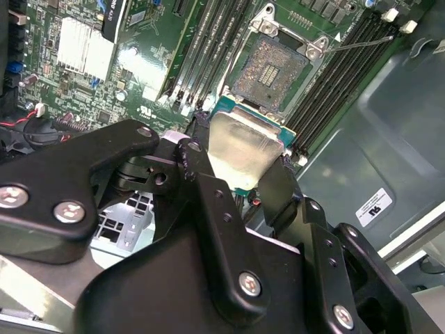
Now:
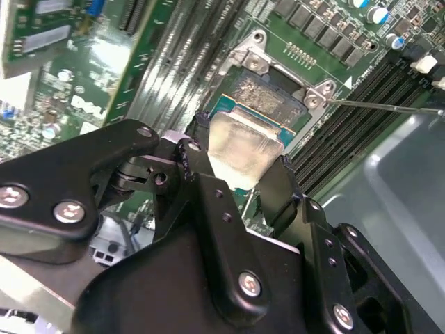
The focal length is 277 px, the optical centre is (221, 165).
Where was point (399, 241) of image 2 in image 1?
[383, 145]
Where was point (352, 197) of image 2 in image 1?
[350, 128]
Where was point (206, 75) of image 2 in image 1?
[233, 41]
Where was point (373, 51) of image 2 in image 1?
[353, 11]
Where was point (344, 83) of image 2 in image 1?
[334, 38]
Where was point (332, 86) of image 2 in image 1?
[326, 41]
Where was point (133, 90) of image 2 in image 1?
[183, 56]
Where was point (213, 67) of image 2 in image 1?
[238, 34]
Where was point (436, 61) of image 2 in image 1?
[397, 12]
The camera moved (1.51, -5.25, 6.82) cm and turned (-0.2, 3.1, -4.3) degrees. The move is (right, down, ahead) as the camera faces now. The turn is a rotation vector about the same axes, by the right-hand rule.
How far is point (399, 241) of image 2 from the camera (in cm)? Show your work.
Same point in image 1: (383, 145)
Lens distortion: small
Without the rotation = (383, 145) rotated by (0.2, -3.1, 4.3) degrees = (365, 156)
Parallax in y = 156 − 241 = -85 px
Pixels from centre = 156 − 165 = -9 px
Depth = (focal length × move down − pixels from centre × move ahead) / parallax = (277 × (-5.25) − (-9) × 6.82) / (-85) = (-1454.25 − (-61.38)) / (-85) = -1392.87 / (-85) = 16.4 cm
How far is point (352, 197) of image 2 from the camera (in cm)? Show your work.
Same point in image 1: (350, 128)
Lens distortion: small
Without the rotation = (350, 128) rotated by (0.2, -3.1, 4.3) degrees = (335, 137)
Parallax in y = 137 − 197 = -60 px
Pixels from centre = 137 − 165 = -28 px
Depth = (focal length × move down − pixels from centre × move ahead) / parallax = (277 × (-5.25) − (-28) × 6.82) / (-60) = (-1454.25 − (-190.96)) / (-60) = -1263.29 / (-60) = 21.1 cm
